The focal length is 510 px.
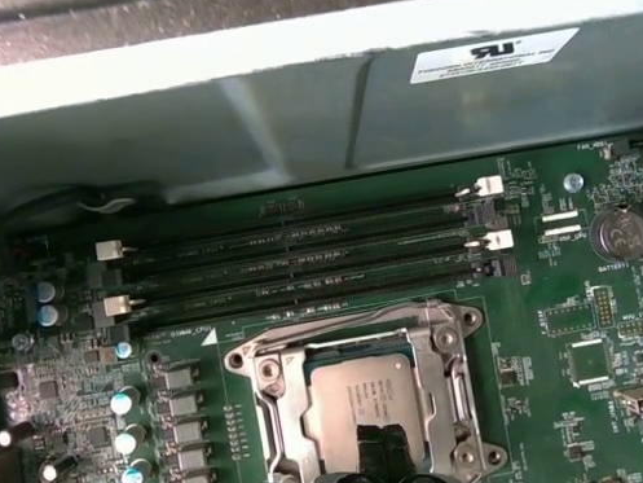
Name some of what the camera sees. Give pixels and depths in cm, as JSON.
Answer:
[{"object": "dull silver square cpu", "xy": [352, 394], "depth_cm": 19.4}]

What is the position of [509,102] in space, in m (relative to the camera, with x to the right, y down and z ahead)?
(0.051, -0.038, 0.136)

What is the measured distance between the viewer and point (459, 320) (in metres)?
0.201

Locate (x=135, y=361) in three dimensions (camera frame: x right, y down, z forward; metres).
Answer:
(-0.073, 0.047, 0.205)

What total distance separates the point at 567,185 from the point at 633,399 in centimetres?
8.7

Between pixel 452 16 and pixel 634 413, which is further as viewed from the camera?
pixel 634 413

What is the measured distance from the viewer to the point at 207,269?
0.204 metres

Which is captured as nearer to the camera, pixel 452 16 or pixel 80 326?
pixel 452 16

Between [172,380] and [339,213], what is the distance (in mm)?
91

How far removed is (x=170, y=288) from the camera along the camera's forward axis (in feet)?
0.669

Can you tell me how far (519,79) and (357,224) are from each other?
0.098 meters

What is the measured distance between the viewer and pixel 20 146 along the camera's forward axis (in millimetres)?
122

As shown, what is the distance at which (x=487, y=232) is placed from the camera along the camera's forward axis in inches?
7.70

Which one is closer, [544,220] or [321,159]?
[321,159]

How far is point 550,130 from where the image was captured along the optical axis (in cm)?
18.5

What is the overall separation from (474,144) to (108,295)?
0.154 m

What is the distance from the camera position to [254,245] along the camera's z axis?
0.670ft

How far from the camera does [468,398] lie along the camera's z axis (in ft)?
0.642
